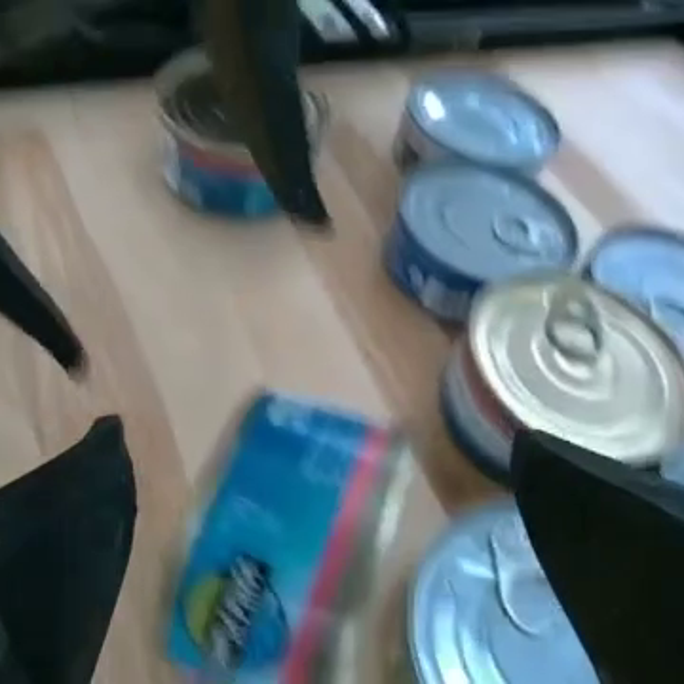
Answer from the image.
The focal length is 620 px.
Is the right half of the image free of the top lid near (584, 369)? no
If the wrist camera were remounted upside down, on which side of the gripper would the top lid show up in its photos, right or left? left
